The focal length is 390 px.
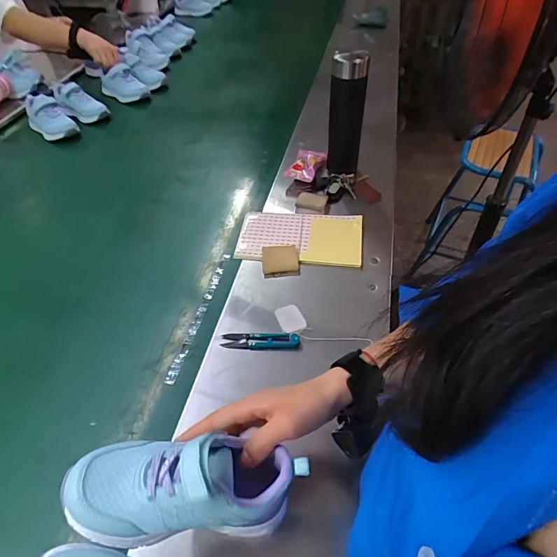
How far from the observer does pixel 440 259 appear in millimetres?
1361

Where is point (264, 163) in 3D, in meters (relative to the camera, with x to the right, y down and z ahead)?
(-0.034, -0.269, 0.913)

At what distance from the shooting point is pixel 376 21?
1.52 metres

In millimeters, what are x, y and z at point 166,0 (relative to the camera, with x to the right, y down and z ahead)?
(-591, -1473, 2066)

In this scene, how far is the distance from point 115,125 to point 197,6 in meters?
1.28

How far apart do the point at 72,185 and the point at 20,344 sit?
1.218 ft

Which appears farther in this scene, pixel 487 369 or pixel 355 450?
pixel 355 450

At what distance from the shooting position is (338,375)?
37.0 centimetres

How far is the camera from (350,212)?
28.75 inches

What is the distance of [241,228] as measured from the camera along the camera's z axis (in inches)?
27.75

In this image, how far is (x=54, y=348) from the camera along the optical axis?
0.60 metres

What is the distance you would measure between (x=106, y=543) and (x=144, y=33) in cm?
157.2

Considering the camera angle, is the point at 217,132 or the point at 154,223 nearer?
the point at 154,223

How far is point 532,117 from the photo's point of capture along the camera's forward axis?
0.84 meters

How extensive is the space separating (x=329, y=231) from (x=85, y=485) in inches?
20.47

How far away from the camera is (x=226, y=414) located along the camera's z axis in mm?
357

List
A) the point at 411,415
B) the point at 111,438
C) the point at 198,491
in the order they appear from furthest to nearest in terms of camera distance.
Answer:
1. the point at 111,438
2. the point at 198,491
3. the point at 411,415

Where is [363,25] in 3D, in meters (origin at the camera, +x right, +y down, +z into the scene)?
(0.325, -0.968, 1.493)

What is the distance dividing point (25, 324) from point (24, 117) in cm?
68.1

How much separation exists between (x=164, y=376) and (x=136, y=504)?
25.6 centimetres

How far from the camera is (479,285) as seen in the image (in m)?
0.20

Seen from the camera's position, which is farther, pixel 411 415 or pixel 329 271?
pixel 329 271

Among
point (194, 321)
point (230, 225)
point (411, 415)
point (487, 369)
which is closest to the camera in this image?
point (487, 369)
